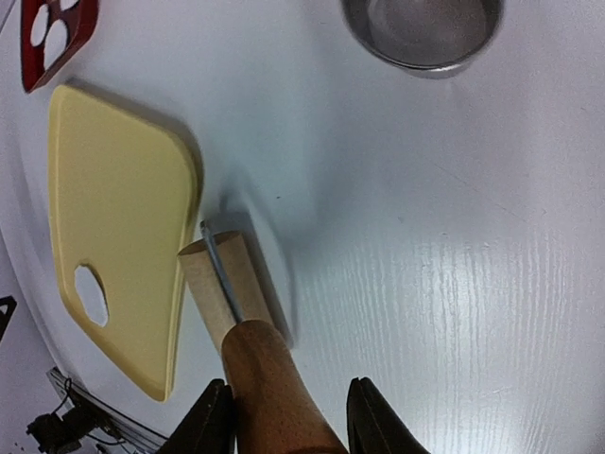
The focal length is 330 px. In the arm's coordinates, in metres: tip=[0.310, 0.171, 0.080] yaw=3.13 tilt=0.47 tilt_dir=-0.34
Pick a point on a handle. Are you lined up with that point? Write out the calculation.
Handle: pixel (280, 420)
Spot straight below the gripper: (370, 277)
Gap right in the picture ≈ 0.004 m
Gap up in the picture ≈ 0.011 m (measured parallel to the ground, though from here the point appears below the landing spot)
Picture right, in the arm's axes = (cos(yaw), sin(yaw)) = (cos(3.13), sin(3.13)) = (-1.000, 0.012)
Picture up, in the arm's axes = (-sin(yaw), cos(yaw)) = (-0.012, -1.000)
Move = gap right × picture right + gap up × picture up = 0.004 × (-1.000, 0.012) + 0.011 × (-0.012, -1.000) = (-0.004, -0.011) m
New position = tip + move = (0.310, 0.171) + (-0.004, -0.011) = (0.306, 0.160) m
Distance to move = √((-0.004)² + (-0.011)²) = 0.012 m
Lined up (within 0.02 m)? 0.012 < 0.02, so yes
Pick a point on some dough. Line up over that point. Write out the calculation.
Dough: pixel (55, 44)
Spot straight below the gripper: (370, 277)
Gap right in the picture ≈ -0.309 m
Gap up in the picture ≈ 0.185 m
Picture right, in the arm's axes = (cos(yaw), sin(yaw)) = (cos(3.13), sin(3.13)) = (-1.000, 0.012)
Picture up, in the arm's axes = (-sin(yaw), cos(yaw)) = (-0.012, -1.000)
Move = gap right × picture right + gap up × picture up = -0.309 × (-1.000, 0.012) + 0.185 × (-0.012, -1.000) = (0.307, -0.189) m
New position = tip + move = (0.310, 0.171) + (0.307, -0.189) = (0.617, -0.018) m
Distance to move = √(0.307² + (-0.189)²) = 0.361 m
Already lined up (within 0.02 m)? 0.361 ≥ 0.02, so no
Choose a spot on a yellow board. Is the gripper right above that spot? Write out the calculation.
Yellow board: pixel (125, 189)
Spot straight below the gripper: (370, 277)
Gap right in the picture ≈ -0.196 m
Gap up in the picture ≈ 0.035 m
Picture right, in the arm's axes = (cos(yaw), sin(yaw)) = (cos(3.13), sin(3.13)) = (-1.000, 0.012)
Picture up, in the arm's axes = (-sin(yaw), cos(yaw)) = (-0.012, -1.000)
Move = gap right × picture right + gap up × picture up = -0.196 × (-1.000, 0.012) + 0.035 × (-0.012, -1.000) = (0.196, -0.037) m
New position = tip + move = (0.310, 0.171) + (0.196, -0.037) = (0.506, 0.134) m
Distance to move = √(0.196² + (-0.037)²) = 0.199 m
Lined up (within 0.02 m)? 0.199 ≥ 0.02, so no
